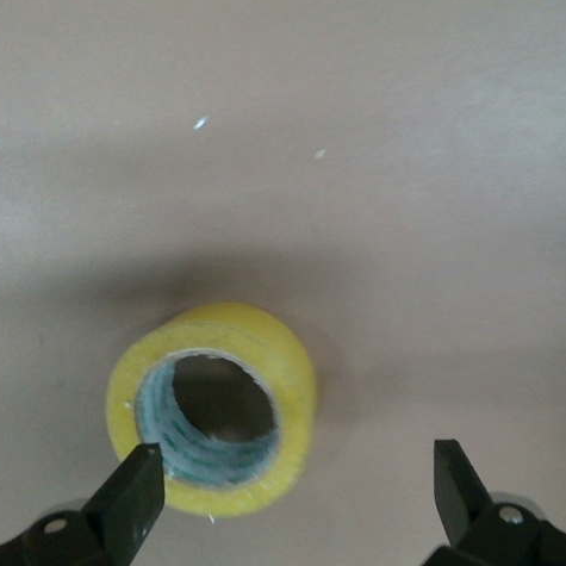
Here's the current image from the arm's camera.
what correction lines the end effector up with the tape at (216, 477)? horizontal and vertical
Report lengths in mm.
left: 50mm and down: 55mm

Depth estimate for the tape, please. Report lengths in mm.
248mm

